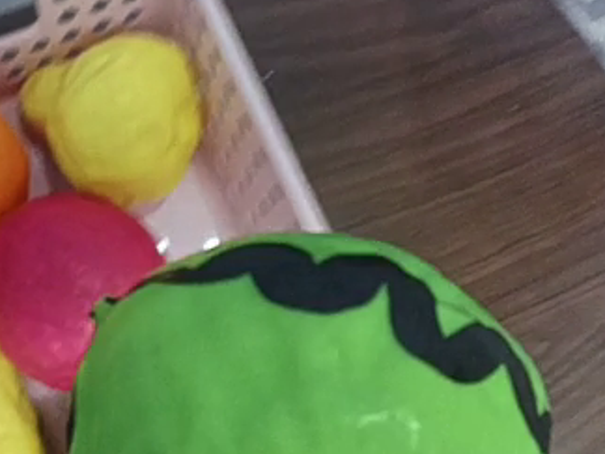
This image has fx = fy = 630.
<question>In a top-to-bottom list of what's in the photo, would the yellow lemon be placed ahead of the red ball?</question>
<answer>Yes</answer>
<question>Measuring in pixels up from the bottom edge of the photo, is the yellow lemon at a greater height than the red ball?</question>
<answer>Yes</answer>
